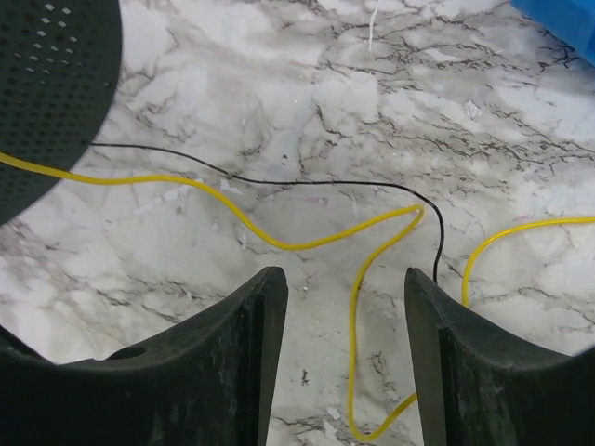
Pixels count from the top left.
[request] If the dark grey perforated spool located at x=39, y=45's image x-coordinate (increasing rightward) were mistakenly reported using the marble located at x=429, y=95's, would the value be too small or too large?
[reply] Too large.
[request] Which direction would be a mistaken instruction for sliding from the marble located at x=429, y=95 over to the dark grey perforated spool located at x=39, y=45 in this image, right or left?
[reply] Right.
[request] Suppose both were swapped for identical balls at the same spots. Which ball would appear larger, the marble located at x=429, y=95 or the dark grey perforated spool located at x=39, y=45?
[reply] The dark grey perforated spool.
